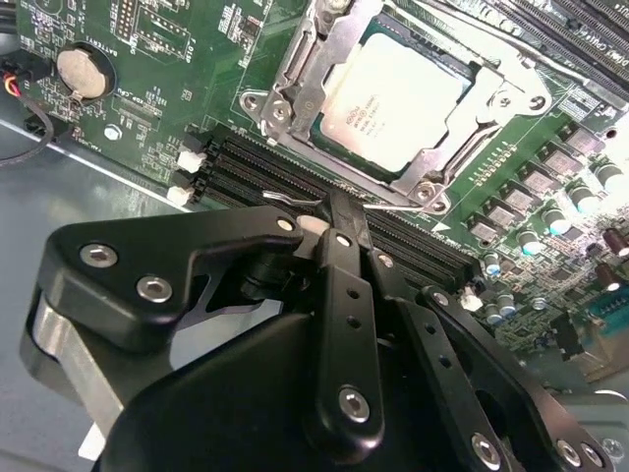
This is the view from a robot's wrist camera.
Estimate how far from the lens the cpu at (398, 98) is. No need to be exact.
Approximately 144 millimeters

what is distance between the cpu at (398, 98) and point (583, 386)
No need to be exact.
Approximately 179 millimeters

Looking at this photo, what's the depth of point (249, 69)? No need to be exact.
Approximately 153 millimeters

